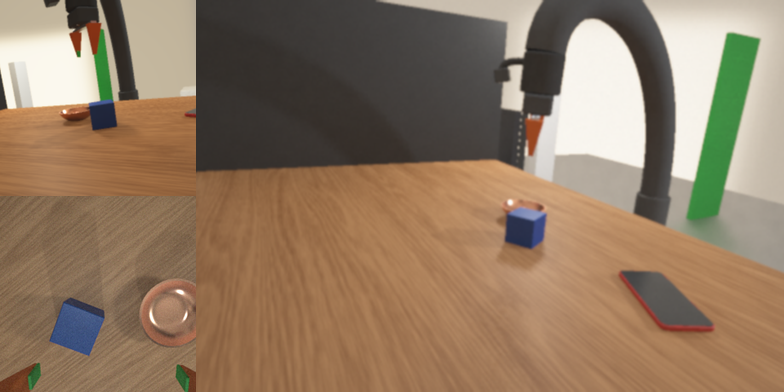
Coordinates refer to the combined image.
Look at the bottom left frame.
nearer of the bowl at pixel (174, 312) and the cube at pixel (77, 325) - The cube
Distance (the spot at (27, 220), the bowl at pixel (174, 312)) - 26 centimetres
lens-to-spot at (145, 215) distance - 27 centimetres
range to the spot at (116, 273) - 28 centimetres
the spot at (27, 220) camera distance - 28 centimetres
